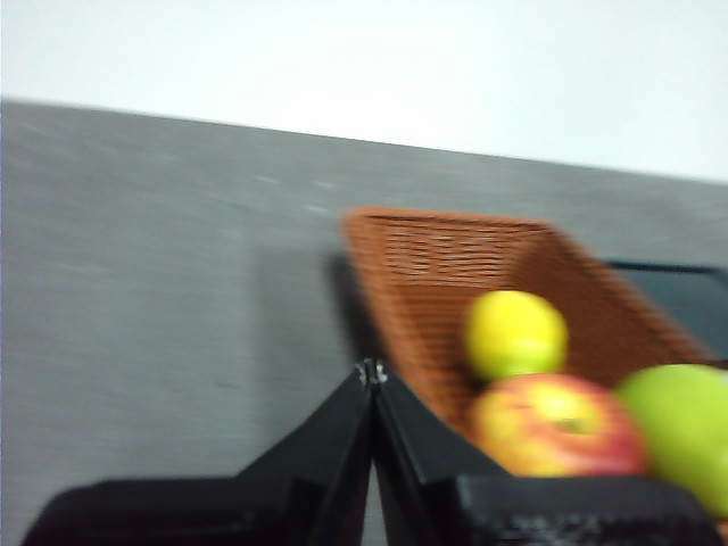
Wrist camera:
Query: How far do I need to slide sideways to line up with the basket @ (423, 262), in inches?
Result: 1.6 right
Query: How far must the arm move sideways so the gripper is aligned with the lemon @ (516, 334), in inches?
Result: 3.2 right
